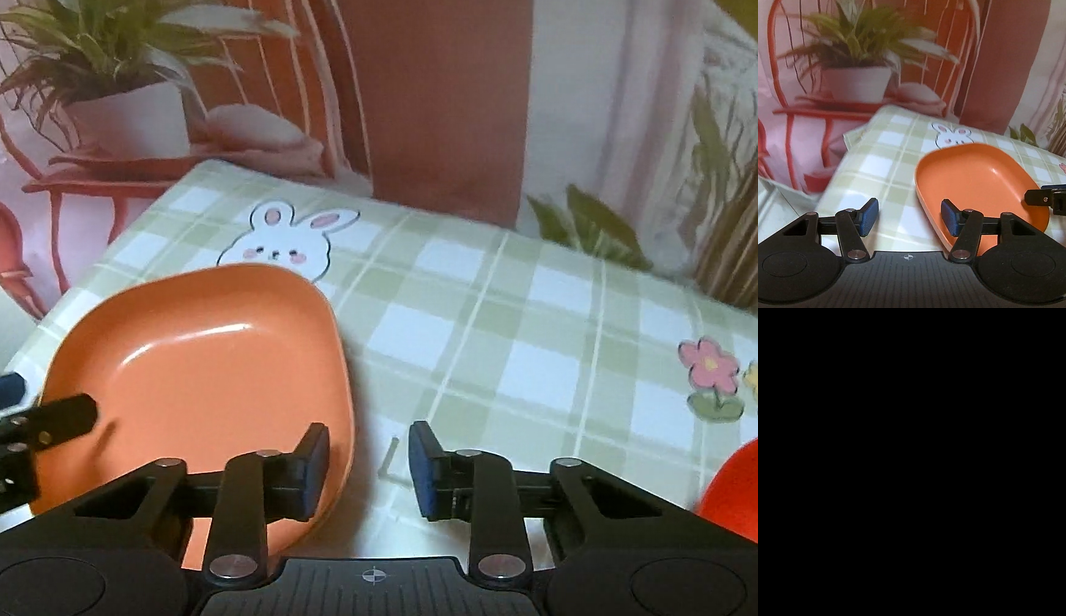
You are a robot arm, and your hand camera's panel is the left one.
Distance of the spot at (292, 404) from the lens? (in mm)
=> The camera is 181 millimetres from the spot at (292, 404).
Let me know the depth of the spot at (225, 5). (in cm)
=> Maybe 23.5 centimetres.
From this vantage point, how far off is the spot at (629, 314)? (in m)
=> Estimated at 0.227 metres.
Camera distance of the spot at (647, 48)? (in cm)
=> The spot at (647, 48) sits about 18.0 centimetres away.
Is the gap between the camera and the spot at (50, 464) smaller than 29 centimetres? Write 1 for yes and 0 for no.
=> 1
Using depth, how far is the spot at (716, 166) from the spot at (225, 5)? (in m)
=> ~0.319 metres
